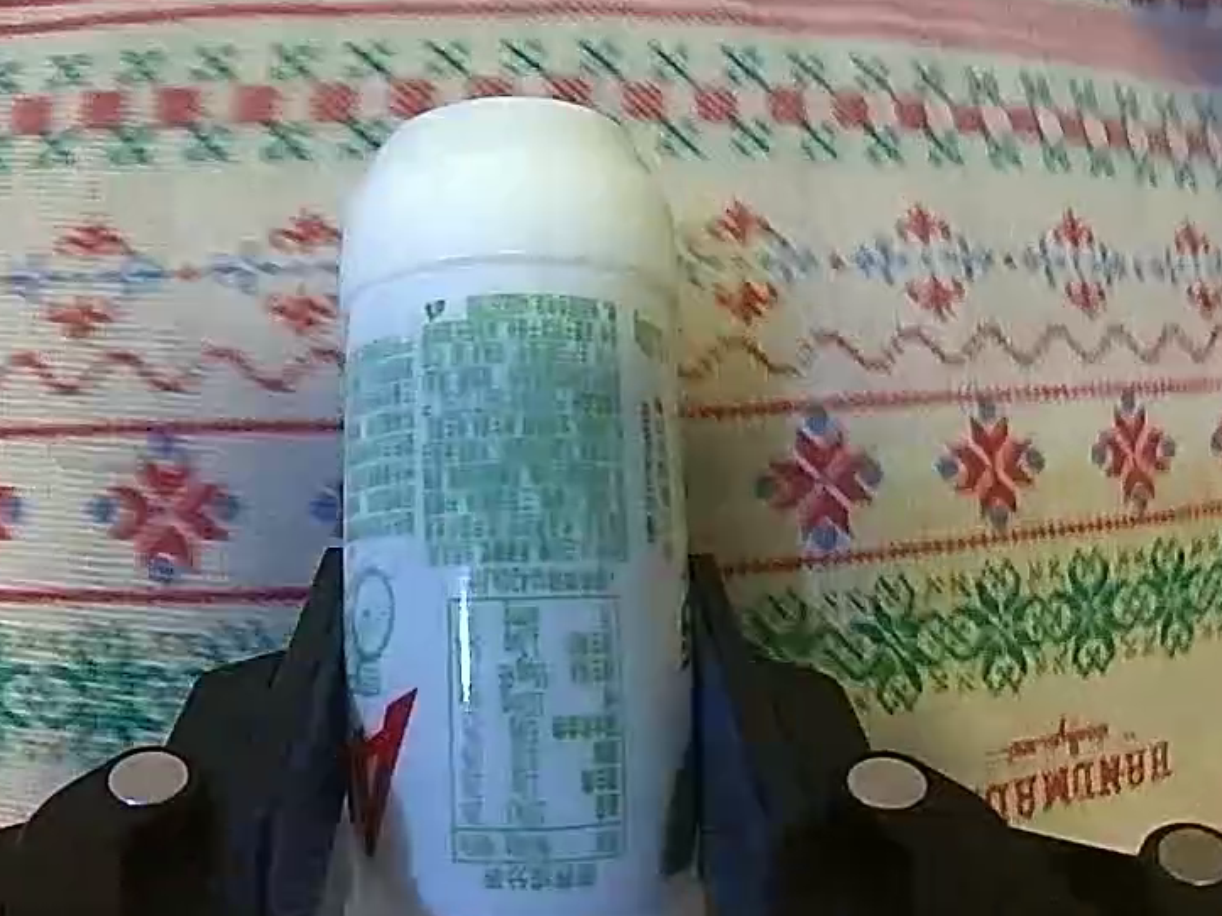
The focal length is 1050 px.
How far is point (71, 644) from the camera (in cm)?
11.6
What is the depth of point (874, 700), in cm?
12.7
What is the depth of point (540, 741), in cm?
9.2
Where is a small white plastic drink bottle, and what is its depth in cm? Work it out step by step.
Location: (511, 514)
Endpoints: (343, 659), (688, 644)
Size in the image = sqrt((688 - 343)^2 + (659 - 644)^2) = 345 px
Real size ≈ 3.5 cm
Depth = focal length * real size / size in the image = 1050 * 3.5 / 345 = 10.7 cm
